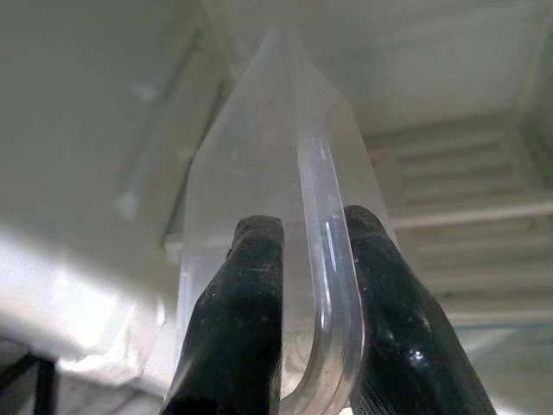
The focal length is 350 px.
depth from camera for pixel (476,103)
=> About 400mm
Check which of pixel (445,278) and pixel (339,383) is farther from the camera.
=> Pixel (445,278)
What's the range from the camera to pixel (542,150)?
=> About 381mm
